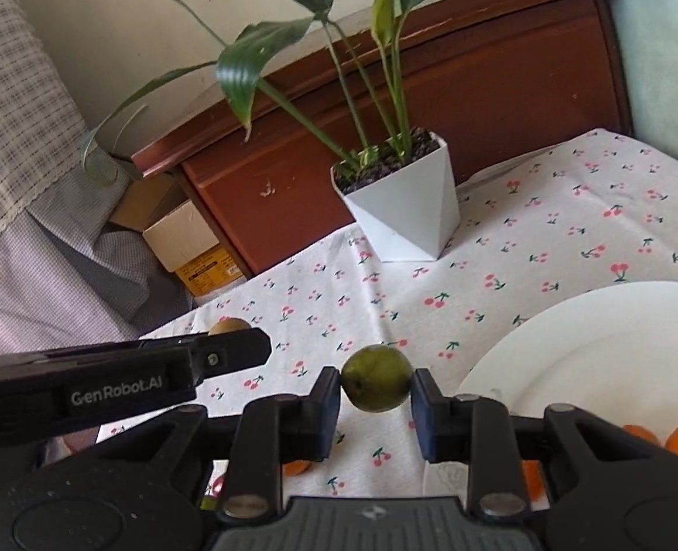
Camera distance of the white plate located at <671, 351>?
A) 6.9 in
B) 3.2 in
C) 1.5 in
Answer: A
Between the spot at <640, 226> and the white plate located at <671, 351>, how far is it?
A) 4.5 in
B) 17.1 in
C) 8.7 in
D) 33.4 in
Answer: A
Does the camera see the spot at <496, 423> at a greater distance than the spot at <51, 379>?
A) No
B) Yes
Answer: A
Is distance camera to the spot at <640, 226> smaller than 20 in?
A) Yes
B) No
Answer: A
